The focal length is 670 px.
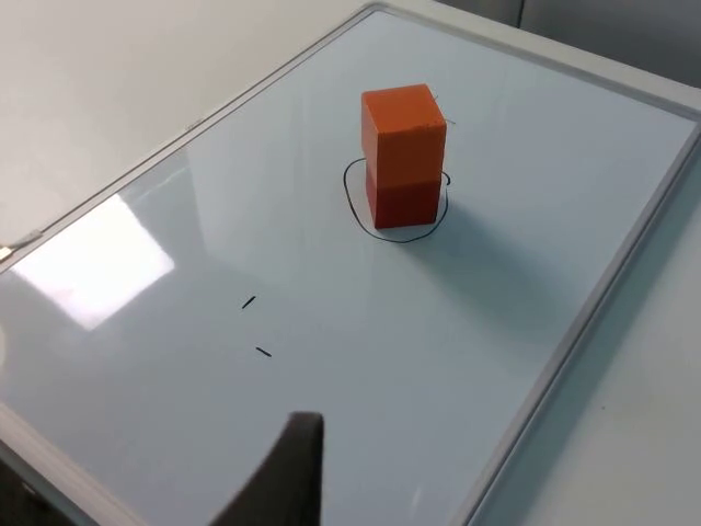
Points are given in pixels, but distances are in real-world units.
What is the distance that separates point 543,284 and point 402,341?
0.120 m

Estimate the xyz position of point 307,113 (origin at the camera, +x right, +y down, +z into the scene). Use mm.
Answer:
(-40, -162, 640)

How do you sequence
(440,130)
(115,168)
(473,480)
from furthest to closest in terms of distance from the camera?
(115,168) → (440,130) → (473,480)

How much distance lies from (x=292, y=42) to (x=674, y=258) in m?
0.451

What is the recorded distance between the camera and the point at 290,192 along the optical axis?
1.852ft

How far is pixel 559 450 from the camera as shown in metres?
0.416

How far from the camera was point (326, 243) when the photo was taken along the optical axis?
524 millimetres

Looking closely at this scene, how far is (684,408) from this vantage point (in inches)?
17.19

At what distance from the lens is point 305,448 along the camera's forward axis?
100mm

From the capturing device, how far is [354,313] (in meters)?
0.480

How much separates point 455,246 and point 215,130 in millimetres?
256

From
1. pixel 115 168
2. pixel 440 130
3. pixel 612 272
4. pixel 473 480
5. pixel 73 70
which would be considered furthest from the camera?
pixel 73 70

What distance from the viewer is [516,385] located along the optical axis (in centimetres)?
44.3

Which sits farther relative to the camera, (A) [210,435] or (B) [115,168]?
(B) [115,168]

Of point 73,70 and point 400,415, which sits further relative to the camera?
point 73,70

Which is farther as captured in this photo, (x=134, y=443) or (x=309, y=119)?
(x=309, y=119)

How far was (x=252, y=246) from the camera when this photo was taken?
1.718 ft

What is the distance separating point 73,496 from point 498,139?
0.450m

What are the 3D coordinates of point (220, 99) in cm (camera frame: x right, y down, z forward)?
(-12.7, -18.1, 66.3)

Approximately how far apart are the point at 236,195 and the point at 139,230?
0.273ft

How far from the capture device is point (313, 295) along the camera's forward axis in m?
0.491

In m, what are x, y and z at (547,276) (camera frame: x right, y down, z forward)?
(0.149, -0.004, 0.505)

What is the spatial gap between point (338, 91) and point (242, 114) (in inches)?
3.92
